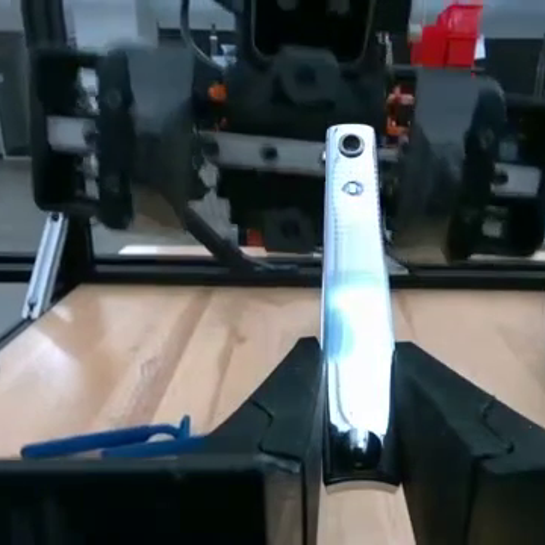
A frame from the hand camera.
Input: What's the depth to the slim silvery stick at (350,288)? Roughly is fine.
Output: 11 centimeters
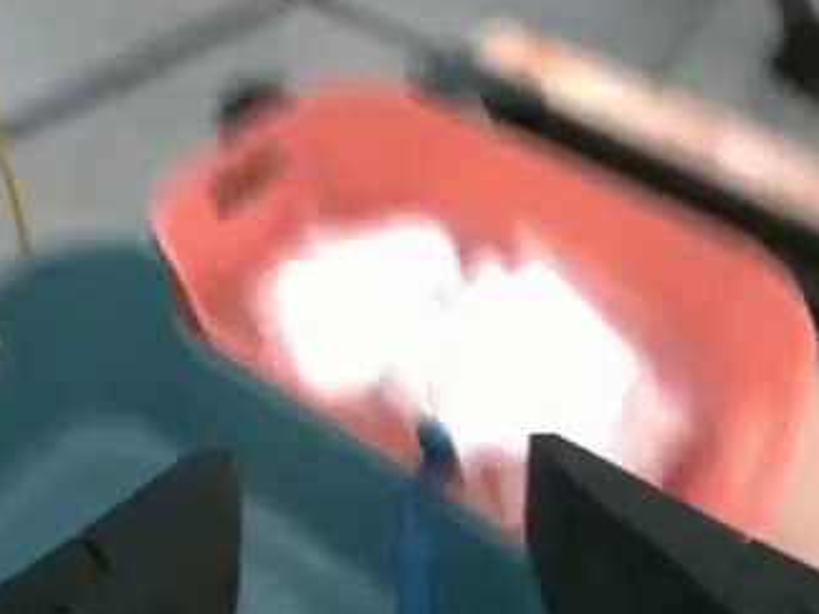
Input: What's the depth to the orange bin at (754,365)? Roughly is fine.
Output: 27 centimeters
